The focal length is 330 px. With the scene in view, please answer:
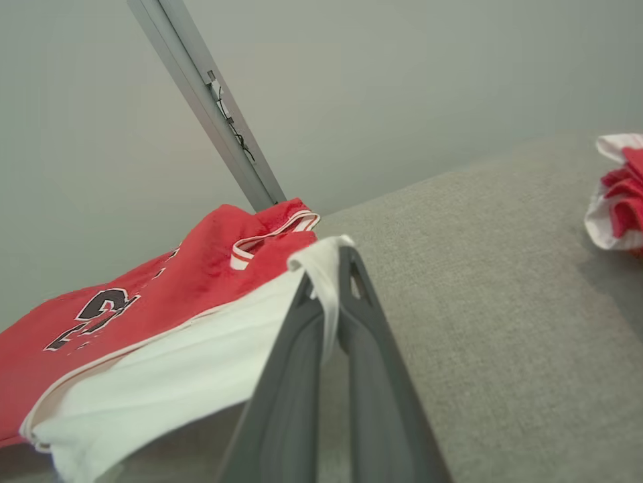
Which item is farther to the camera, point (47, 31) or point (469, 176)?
point (47, 31)

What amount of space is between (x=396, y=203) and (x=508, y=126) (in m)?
0.382

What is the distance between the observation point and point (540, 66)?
1.567 ft

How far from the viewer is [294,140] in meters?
0.548

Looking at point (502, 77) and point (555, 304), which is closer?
point (555, 304)

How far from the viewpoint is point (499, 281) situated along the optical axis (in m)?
0.174

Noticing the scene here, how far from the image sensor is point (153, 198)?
23.38 inches

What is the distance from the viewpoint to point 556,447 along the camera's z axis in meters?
0.111

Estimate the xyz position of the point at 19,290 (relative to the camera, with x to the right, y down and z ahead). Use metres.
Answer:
(-0.656, 0.106, 0.716)

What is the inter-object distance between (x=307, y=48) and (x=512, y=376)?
489 mm

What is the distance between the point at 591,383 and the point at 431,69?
488 millimetres

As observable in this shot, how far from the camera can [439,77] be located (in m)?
0.490

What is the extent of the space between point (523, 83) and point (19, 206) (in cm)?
90.3

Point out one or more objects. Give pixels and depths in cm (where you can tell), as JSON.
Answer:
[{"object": "metal strip", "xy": [207, 101], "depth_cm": 51.4}, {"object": "white sleeve", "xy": [325, 267]}]

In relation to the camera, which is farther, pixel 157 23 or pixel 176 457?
pixel 157 23

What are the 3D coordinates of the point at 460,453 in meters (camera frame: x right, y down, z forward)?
(0.054, 0.082, 0.121)

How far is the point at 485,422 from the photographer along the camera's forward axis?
4.95 inches

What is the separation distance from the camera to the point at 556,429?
11.4 cm
